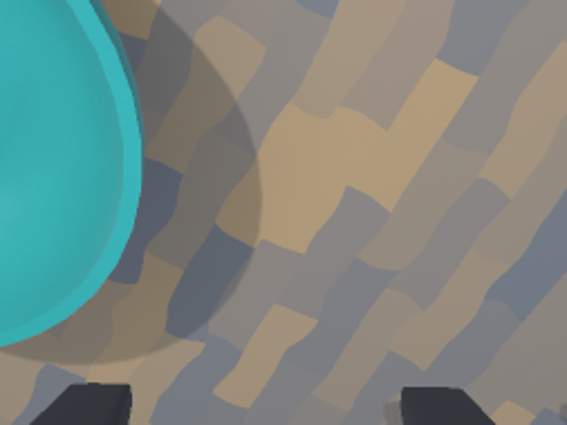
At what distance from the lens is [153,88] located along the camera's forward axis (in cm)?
16.2

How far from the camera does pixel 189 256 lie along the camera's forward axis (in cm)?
18.1

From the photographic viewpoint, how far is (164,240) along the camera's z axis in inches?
7.05

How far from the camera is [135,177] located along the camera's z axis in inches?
5.37

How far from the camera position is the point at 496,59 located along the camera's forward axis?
153 millimetres

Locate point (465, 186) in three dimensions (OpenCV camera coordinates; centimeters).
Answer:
(3.6, -0.5, 16.6)

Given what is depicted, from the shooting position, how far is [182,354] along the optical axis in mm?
194

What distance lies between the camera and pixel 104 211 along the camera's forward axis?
0.154 m

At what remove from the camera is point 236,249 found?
17.9 centimetres

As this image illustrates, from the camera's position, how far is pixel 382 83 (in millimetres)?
157
